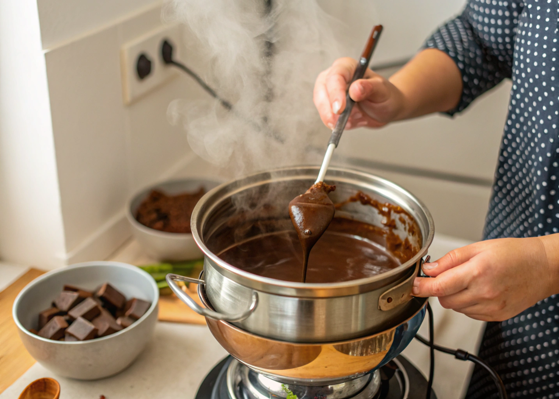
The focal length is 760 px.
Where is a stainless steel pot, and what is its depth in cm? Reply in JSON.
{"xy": [301, 298], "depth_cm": 67.1}
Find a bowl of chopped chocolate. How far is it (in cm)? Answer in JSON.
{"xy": [87, 318], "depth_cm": 88.1}
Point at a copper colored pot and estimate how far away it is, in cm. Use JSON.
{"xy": [317, 353], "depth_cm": 69.7}
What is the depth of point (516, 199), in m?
0.944
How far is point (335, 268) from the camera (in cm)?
87.0
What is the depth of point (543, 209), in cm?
88.3
